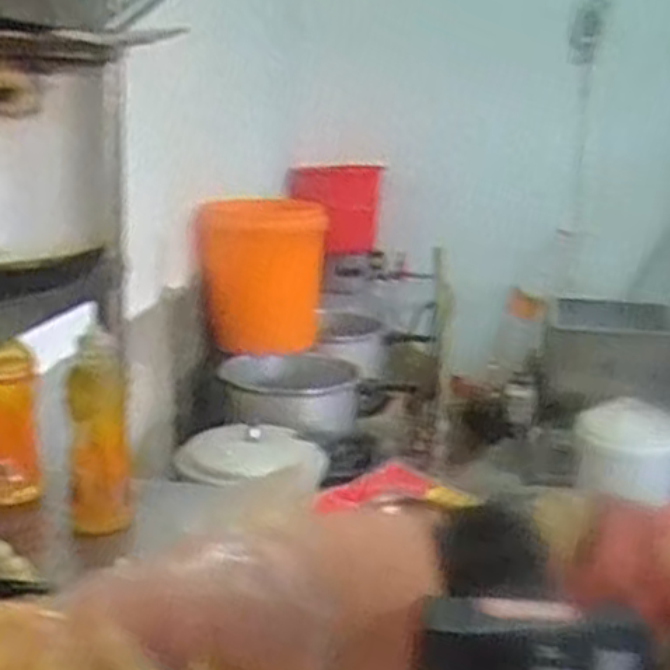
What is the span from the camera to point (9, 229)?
0.84 meters

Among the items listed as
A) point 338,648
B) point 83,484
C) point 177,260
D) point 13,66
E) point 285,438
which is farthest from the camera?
point 177,260

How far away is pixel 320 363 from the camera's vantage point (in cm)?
237.2

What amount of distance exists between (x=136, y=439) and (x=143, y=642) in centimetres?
189.9

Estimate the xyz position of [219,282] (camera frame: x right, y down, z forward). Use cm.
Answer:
(-28.0, -12.7, 232.5)

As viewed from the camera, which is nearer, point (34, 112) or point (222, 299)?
point (34, 112)

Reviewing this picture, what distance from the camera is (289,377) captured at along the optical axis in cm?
235.2

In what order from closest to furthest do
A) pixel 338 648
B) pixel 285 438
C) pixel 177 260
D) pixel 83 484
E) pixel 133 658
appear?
pixel 133 658
pixel 338 648
pixel 83 484
pixel 285 438
pixel 177 260

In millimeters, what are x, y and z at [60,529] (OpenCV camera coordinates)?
(-305, 216, 1071)

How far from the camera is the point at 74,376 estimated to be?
1044 millimetres

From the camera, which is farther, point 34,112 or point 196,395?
point 196,395

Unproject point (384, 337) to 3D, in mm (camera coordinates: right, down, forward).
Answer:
(143, 6, 2744)

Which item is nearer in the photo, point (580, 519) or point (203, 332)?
point (580, 519)

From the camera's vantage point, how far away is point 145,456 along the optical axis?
212.7cm

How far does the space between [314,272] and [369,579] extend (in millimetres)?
2046

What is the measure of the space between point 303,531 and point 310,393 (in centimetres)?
195.0

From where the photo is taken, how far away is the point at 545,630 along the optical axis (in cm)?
27.3

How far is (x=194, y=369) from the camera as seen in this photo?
7.373 feet

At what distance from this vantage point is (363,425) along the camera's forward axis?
2.64 meters

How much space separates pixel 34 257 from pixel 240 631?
2.118 ft

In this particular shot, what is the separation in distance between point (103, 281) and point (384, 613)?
0.83 m

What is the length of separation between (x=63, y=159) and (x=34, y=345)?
0.33 metres

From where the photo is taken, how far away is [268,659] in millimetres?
299
